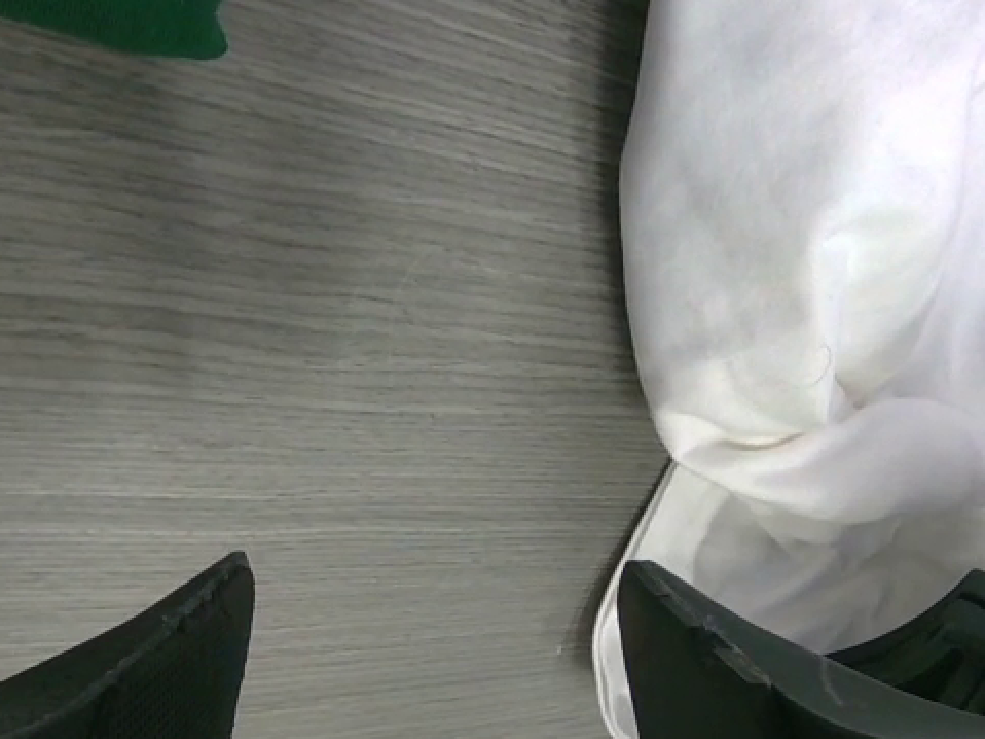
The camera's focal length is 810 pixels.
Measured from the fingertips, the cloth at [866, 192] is 11.5 cm away.
